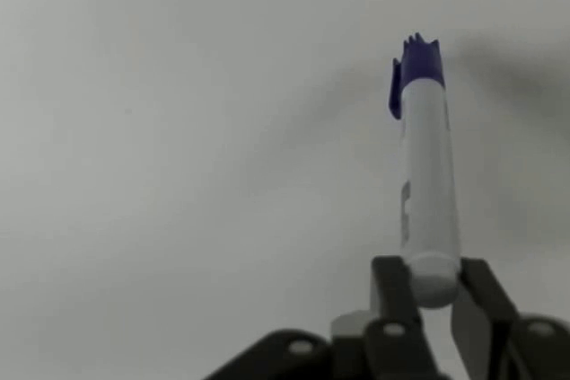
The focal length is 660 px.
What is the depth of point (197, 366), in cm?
36.1
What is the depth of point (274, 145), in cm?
31.0
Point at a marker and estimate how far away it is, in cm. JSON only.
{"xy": [429, 221], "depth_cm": 17.0}
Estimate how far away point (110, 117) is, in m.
0.315
